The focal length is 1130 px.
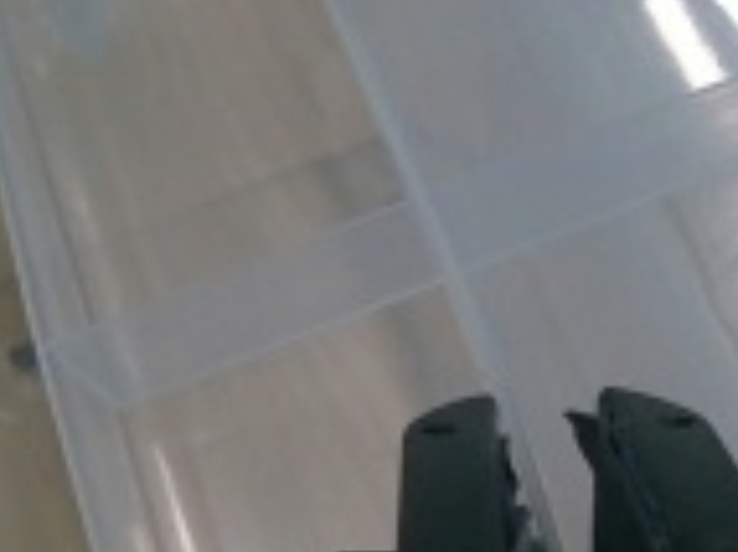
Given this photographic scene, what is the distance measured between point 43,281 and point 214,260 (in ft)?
0.168

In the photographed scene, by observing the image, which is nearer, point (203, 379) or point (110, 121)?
point (203, 379)

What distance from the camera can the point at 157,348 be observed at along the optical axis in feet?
1.090

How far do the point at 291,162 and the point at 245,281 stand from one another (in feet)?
0.138

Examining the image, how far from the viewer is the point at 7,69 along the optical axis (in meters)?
0.382

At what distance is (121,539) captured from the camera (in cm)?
30.8

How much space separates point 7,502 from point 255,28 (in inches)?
6.62

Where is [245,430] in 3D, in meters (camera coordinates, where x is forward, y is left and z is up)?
(0.317, 0.034, -0.044)

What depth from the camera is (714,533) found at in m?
0.075

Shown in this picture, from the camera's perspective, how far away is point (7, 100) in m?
0.376

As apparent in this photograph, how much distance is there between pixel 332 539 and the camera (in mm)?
299

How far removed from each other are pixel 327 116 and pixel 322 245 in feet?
0.149

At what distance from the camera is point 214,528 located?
1.003 feet

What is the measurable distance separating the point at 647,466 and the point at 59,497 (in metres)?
0.260

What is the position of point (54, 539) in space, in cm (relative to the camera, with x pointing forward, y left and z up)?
(31.3, 8.7, -7.4)

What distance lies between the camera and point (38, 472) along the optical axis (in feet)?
1.057

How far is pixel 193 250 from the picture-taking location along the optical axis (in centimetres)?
34.5

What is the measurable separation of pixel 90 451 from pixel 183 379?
0.108 feet

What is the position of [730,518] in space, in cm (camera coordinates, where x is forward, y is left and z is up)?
(7.8, -2.6, -1.7)
